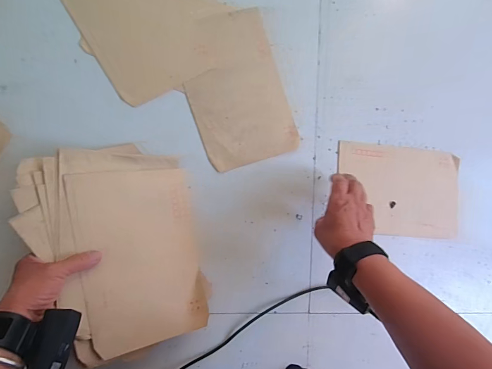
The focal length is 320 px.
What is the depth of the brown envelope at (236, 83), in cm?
51.9
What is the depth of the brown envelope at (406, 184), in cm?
56.5
